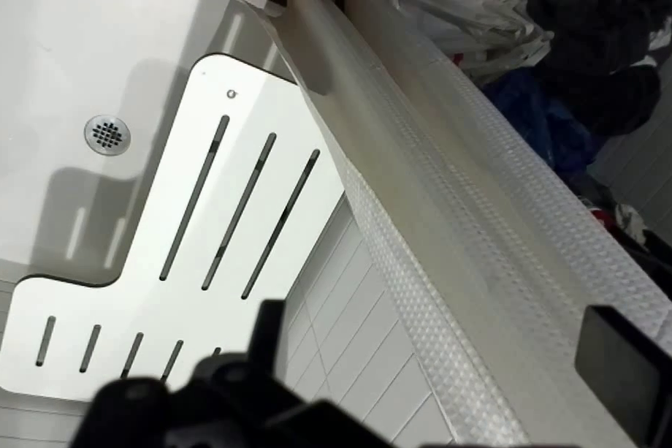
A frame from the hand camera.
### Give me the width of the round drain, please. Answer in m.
0.11 meters.

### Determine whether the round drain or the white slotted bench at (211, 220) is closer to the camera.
The white slotted bench.

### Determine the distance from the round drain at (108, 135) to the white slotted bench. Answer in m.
0.55 meters.

